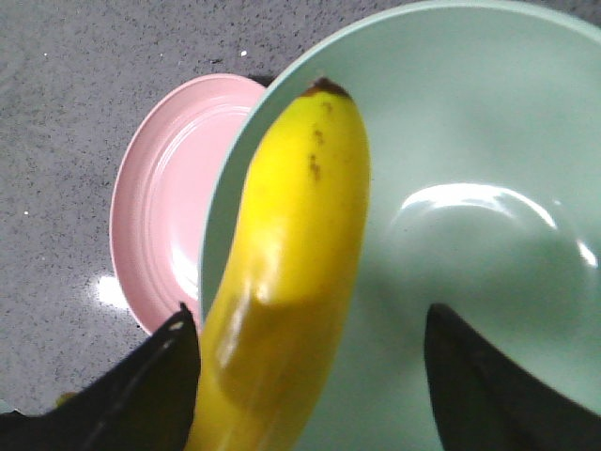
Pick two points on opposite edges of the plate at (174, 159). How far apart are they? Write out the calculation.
Actual span ≈ 19.3 cm
Opposite edges: (137, 320), (207, 75)
Span in pixels = √((207 − 137)² + (320 − 75)²) = 255 px
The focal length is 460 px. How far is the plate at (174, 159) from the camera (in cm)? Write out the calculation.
Depth = focal length × actual span ÷ span in pixels = 460 × 19.3 ÷ 255 = 34.8 cm
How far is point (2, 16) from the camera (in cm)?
65.6
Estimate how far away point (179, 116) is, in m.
0.365
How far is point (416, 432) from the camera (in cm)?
21.3
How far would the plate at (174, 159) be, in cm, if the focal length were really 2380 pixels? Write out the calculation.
Depth = focal length × actual span ÷ span in pixels = 2380 × 19.3 ÷ 255 = 180.1 cm
